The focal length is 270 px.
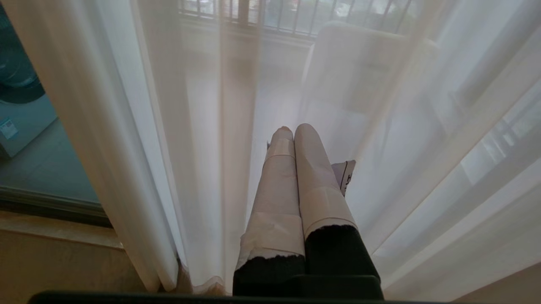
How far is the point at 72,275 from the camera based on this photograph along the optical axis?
107.5 cm

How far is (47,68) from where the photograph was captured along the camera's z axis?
1.215ft

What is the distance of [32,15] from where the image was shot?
0.325 metres

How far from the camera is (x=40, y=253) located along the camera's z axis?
111.6 centimetres

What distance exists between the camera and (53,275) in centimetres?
106.7

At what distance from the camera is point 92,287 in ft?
3.430
